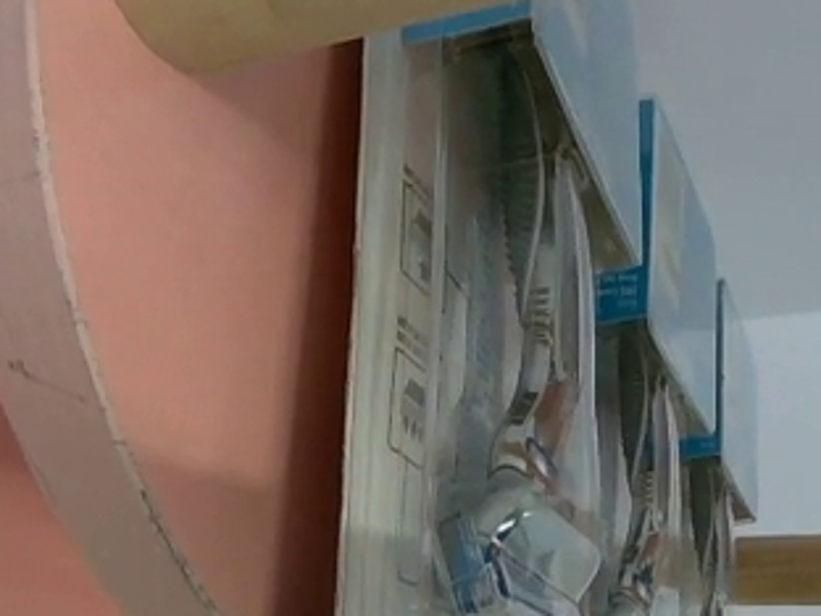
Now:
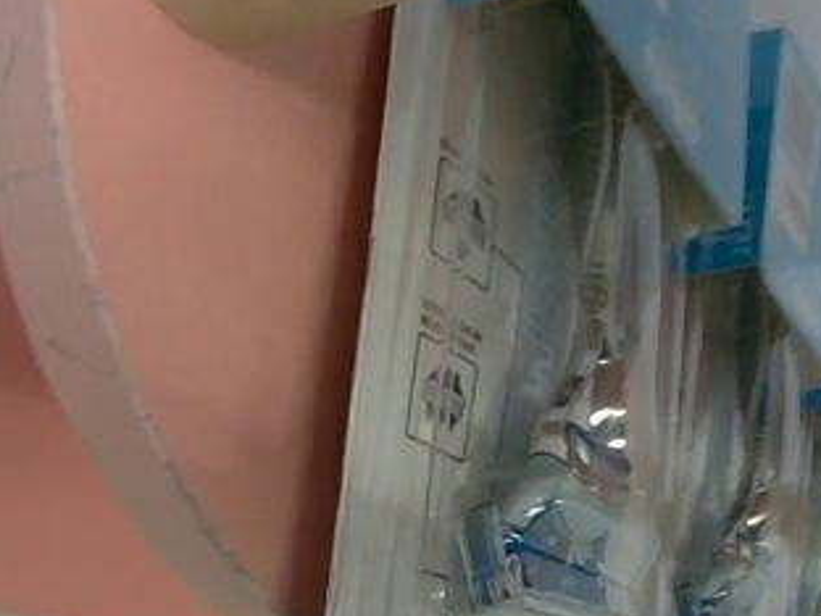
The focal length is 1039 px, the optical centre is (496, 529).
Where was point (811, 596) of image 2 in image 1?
out of view
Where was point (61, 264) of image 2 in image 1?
[35, 279]
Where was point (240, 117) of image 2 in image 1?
[204, 141]
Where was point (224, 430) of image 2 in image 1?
[193, 459]
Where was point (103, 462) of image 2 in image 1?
[63, 493]
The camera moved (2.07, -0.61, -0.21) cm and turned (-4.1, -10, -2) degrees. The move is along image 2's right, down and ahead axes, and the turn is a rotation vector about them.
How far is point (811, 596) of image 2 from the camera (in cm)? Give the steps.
In image 1: out of view, so can't triangulate
Depth ≈ 33.3 cm
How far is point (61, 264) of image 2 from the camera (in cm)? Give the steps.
In image 1: (35, 279)
Lens distortion: small
With the camera's turn undone = (35, 279) rotated by (4.1, 10, 2) degrees = (241, 203)
Parallax in x = 241 − 61 = 180 px
Pixels from centre = 241 − 496 = -255 px
Depth = (focal length × move right − pixels from centre × move ahead) / parallax = (1039 × 2.07 − (-255) × (-0.21)) / 180 = (2150.73 − 53.55) / 180 = 2097.18 / 180 = 11.7 cm
